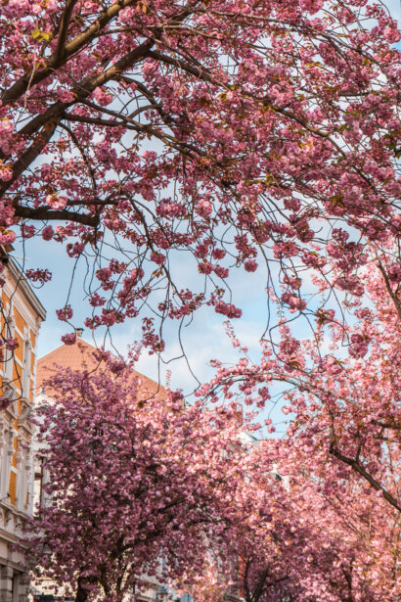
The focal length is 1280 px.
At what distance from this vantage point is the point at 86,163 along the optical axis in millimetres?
12910

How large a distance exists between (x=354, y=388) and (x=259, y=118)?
18.6 meters

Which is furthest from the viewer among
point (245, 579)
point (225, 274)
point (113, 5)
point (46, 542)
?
point (245, 579)

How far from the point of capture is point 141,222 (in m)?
13.1

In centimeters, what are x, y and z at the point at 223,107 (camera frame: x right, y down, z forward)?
(19, -159, 1052)

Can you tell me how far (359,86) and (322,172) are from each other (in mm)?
804

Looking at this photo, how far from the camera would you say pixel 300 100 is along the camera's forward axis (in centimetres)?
1077

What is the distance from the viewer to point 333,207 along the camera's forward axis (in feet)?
36.4

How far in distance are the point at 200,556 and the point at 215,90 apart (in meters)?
31.5

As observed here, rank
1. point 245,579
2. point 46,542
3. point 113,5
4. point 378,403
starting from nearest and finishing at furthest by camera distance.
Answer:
point 113,5
point 378,403
point 46,542
point 245,579

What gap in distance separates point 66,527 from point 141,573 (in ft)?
11.8

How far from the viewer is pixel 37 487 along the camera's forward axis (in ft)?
181

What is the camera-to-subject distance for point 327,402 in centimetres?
2459

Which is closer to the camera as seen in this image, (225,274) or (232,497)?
(225,274)

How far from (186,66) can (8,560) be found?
35.1 metres

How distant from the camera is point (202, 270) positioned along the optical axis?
1264 centimetres

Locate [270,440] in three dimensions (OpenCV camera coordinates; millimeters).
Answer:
(2335, 4670, 43269)

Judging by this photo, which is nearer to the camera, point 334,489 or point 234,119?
point 234,119

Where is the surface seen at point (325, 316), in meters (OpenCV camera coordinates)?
(1.14, 0.14, 11.80)

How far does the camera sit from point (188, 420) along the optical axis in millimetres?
37420

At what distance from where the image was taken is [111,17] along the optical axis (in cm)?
1000

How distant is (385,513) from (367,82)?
35.2 meters

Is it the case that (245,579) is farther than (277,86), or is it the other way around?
(245,579)
